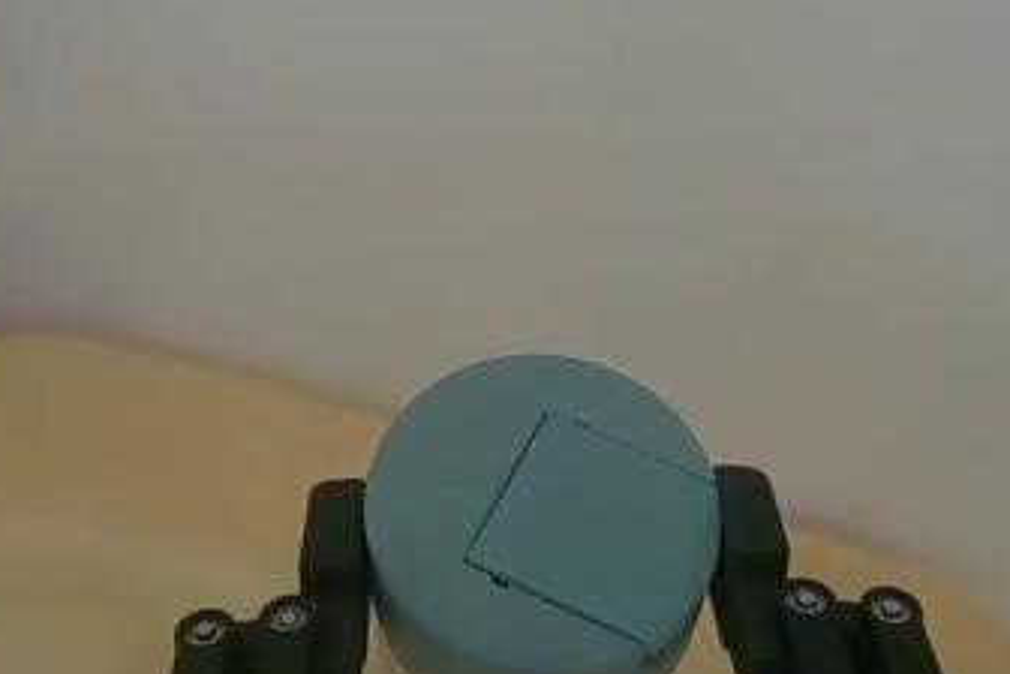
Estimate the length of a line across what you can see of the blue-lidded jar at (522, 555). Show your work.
True size ≈ 4.6 cm
Edge pixels: (371, 555), (716, 555)
Size in pixels = 716 - 371 = 345 px
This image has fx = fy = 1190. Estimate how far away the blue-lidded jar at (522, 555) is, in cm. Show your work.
Distance = focal length * true size / size in pixels = 1190 * 4.6 / 345 = 15.9 cm
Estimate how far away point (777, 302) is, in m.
0.33
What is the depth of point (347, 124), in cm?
33.2
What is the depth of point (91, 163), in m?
0.36
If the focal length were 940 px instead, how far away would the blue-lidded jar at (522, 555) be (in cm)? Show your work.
Distance = focal length * true size / size in pixels = 940 * 4.6 / 345 = 12.5 cm
